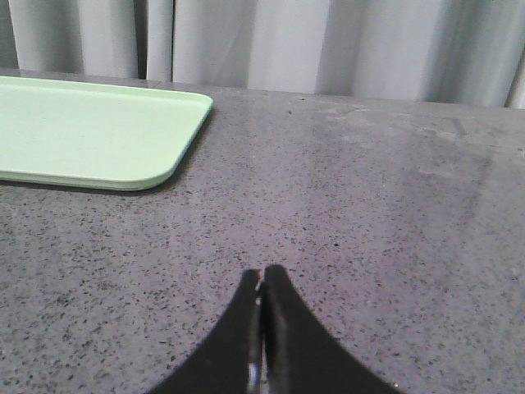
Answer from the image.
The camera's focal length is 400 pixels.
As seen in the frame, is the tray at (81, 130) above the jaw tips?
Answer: yes
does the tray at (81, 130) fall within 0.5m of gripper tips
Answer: yes
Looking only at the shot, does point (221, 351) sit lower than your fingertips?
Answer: yes
